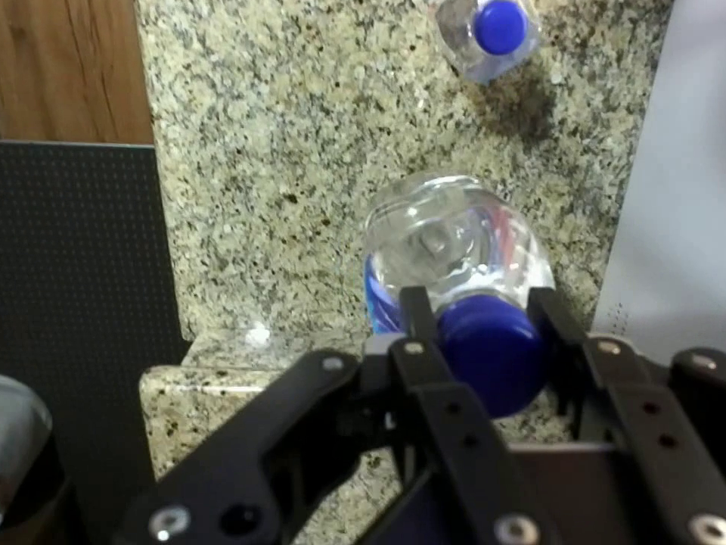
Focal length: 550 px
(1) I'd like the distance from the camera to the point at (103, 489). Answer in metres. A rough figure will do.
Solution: ~1.92m
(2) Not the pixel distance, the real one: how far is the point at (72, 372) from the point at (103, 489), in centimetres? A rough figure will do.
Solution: ~49cm
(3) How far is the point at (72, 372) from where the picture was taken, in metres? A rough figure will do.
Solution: ~1.70m
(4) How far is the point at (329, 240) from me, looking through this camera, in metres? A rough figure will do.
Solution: ~0.57m
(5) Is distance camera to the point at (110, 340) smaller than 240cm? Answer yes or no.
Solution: Yes
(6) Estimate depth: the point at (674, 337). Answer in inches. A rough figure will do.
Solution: ~17in
